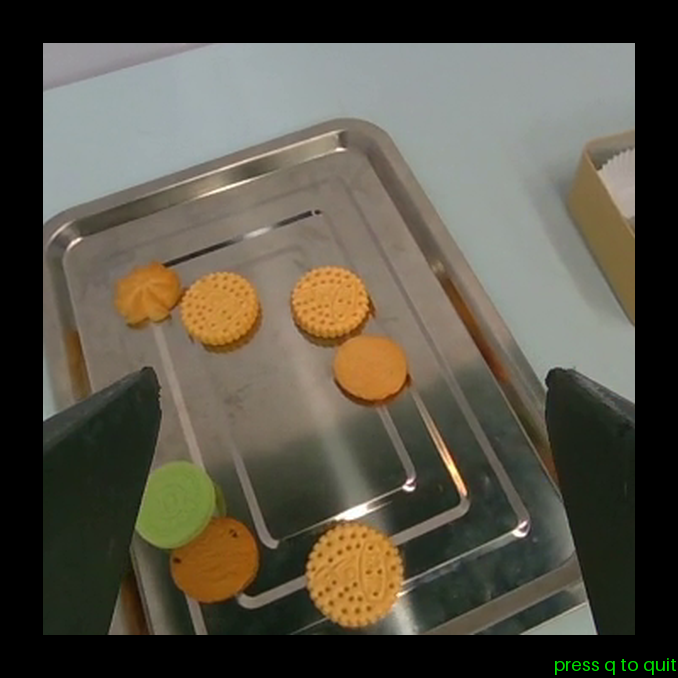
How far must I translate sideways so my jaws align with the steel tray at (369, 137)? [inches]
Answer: 0.5 inches to the right
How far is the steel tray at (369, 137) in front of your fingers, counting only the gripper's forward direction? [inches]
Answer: Around 12.4 inches
